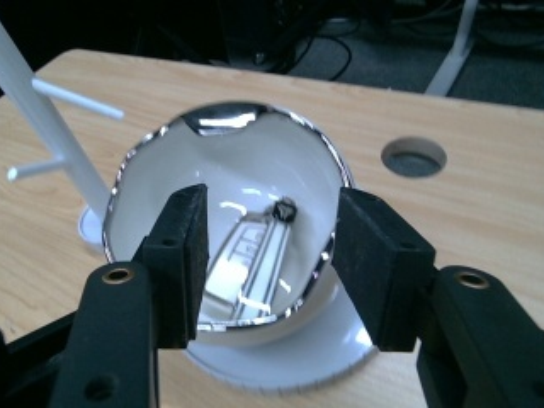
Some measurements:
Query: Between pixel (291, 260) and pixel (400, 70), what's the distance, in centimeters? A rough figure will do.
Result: About 146 centimeters.
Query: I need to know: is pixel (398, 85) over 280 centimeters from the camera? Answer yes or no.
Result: No
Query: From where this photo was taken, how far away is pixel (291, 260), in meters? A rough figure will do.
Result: Looks like 0.21 meters.
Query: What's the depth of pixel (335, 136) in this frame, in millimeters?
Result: It's about 343 millimeters away.
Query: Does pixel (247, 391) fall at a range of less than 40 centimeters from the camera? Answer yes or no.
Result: Yes
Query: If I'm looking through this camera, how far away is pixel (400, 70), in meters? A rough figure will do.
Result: 1.47 meters.
